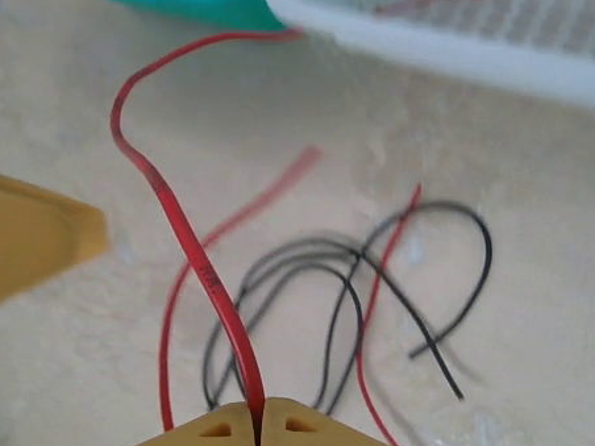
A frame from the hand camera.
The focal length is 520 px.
Depth to the spot at column 544, row 366, please. Give it in cm. Tell me briefly.
The camera sees the spot at column 544, row 366 at a depth of 28.0 centimetres.

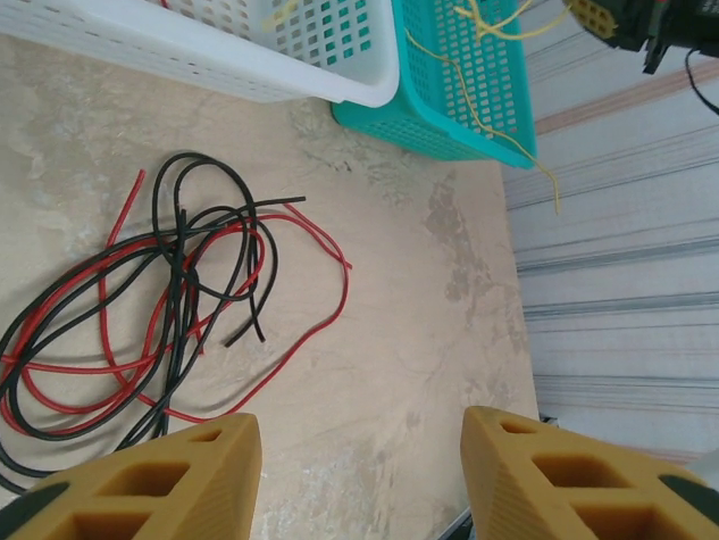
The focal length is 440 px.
Depth to the spot at column 323, row 364, please. Give it in cm. Tell me briefly.
The camera sees the spot at column 323, row 364 at a depth of 36.2 centimetres.

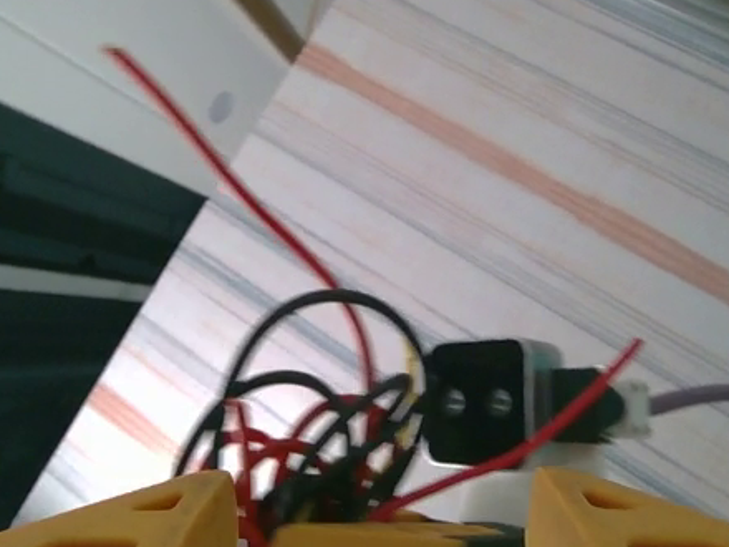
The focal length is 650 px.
Depth to the spot at column 590, row 229, please. Give it in cm. Tell me briefly.
The camera sees the spot at column 590, row 229 at a depth of 74.2 centimetres.

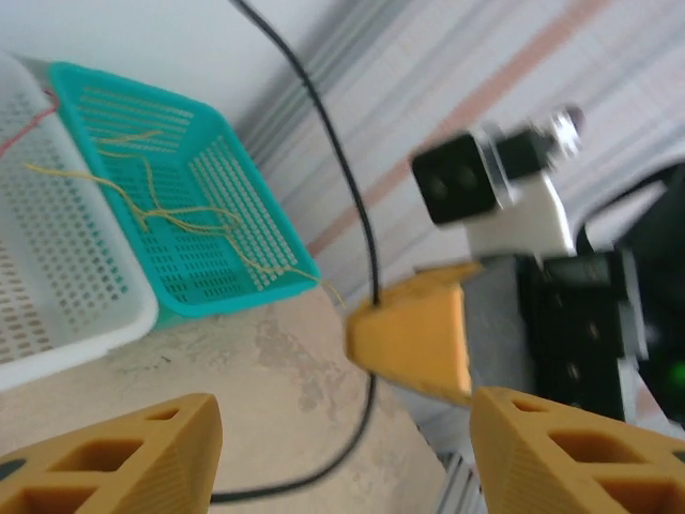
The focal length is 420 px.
Depth to the spot at column 475, row 498, please. Give it in cm. Tell me briefly.
The camera sees the spot at column 475, row 498 at a depth of 72.7 centimetres.

